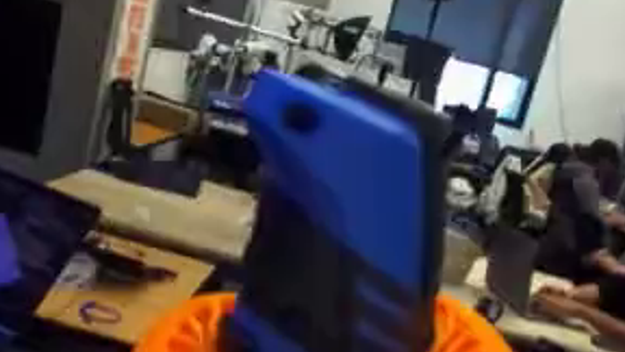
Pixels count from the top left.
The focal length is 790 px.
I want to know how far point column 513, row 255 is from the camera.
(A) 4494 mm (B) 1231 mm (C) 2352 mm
C

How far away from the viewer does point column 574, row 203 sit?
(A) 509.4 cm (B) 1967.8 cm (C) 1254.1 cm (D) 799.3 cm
A

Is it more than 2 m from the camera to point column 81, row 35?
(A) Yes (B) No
A

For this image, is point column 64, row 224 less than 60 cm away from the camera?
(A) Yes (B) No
B

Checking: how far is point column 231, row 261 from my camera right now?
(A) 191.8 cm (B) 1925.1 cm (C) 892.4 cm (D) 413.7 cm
A

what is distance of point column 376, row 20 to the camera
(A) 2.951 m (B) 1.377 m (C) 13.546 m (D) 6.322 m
D

